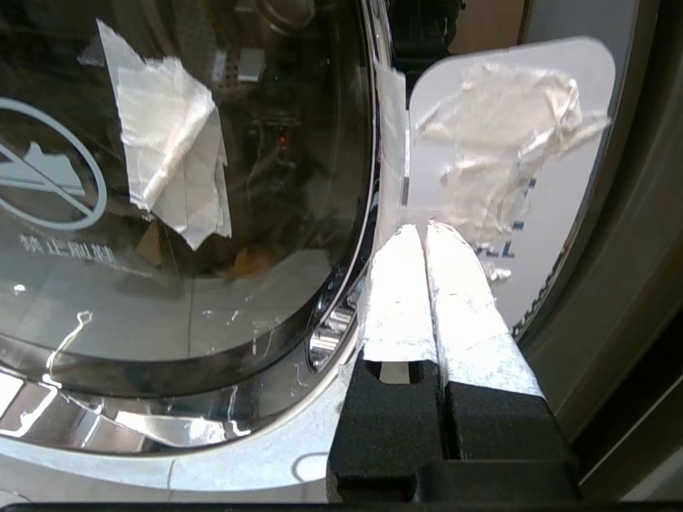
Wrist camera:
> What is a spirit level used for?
It is used to check whether a surface is perfectly horizontal or vertical.
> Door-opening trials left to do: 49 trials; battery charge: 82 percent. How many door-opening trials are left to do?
There are 49 trials left to do.
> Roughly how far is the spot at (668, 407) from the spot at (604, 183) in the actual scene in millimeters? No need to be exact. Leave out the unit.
157
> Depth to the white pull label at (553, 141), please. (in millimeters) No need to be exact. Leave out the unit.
147
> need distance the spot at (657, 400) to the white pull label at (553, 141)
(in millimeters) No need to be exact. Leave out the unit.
183
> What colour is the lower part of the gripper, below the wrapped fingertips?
Black
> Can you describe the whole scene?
A gripper with two pale-wrapped fingers reaches towards the edge of a round, dark, reflective door with a shiny rim. Pieces of whitish tape are stuck on the glass and on a pale rounded panel beside it. The glass also has a printed warning symbol with a line of writing below it.
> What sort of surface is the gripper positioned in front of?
It is in front of a round, dark glass door with a shiny rim, like that of a front-loading washing machine.
